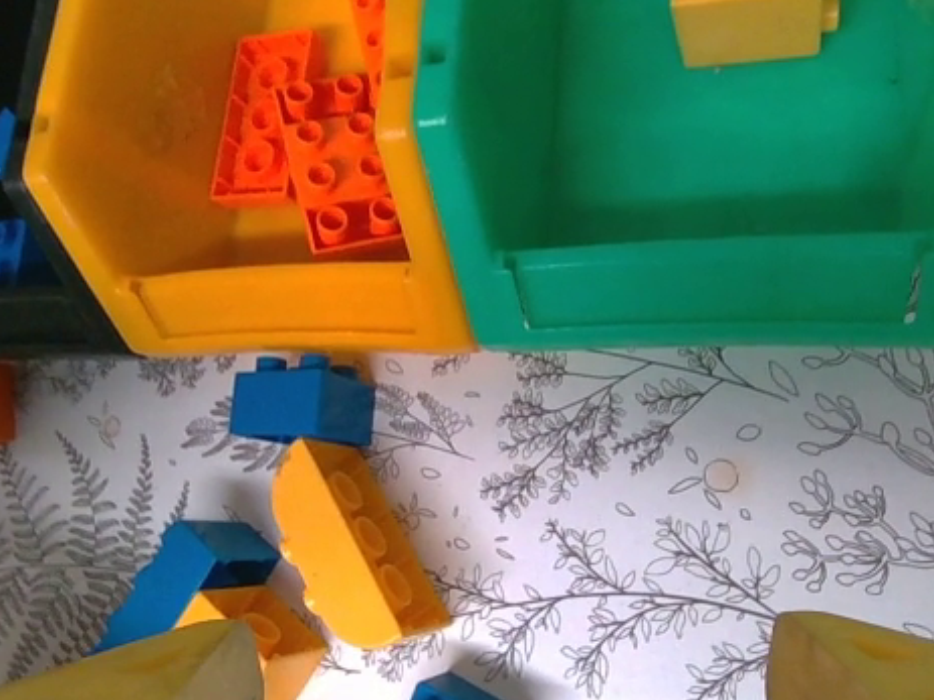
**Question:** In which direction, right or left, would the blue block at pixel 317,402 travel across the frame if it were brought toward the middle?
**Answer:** right

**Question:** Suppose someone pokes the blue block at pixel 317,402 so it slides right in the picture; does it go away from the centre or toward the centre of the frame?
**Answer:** toward the centre

